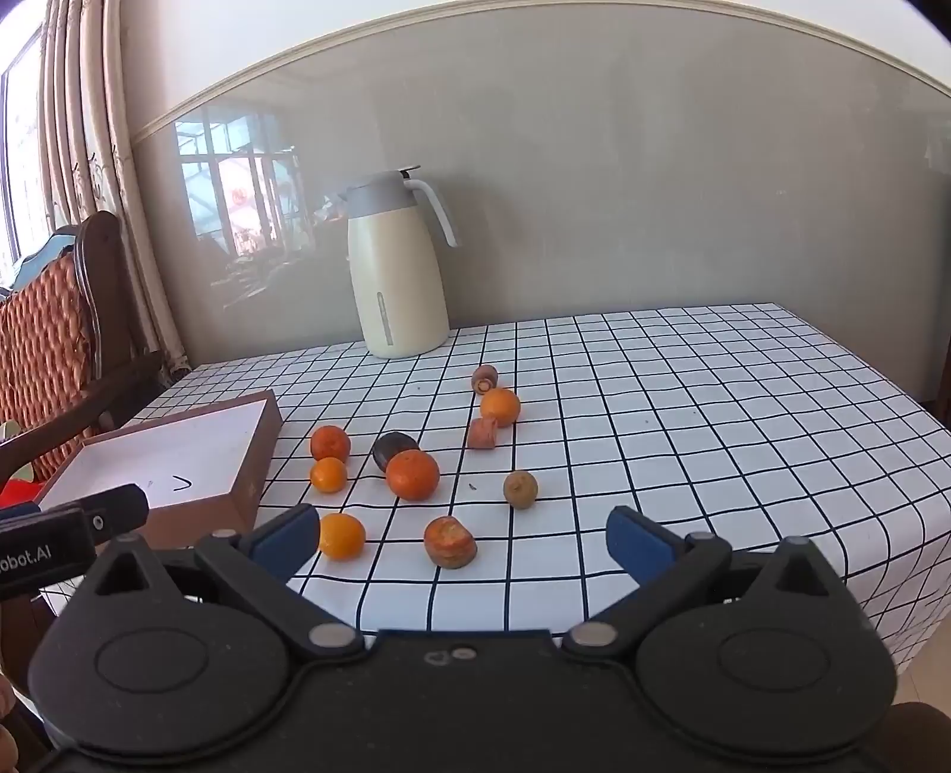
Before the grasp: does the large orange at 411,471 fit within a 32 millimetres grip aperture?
No.
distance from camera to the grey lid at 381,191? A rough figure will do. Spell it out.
Five hundred fifty-five millimetres.
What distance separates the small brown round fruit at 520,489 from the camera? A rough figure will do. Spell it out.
Three hundred nineteen millimetres.
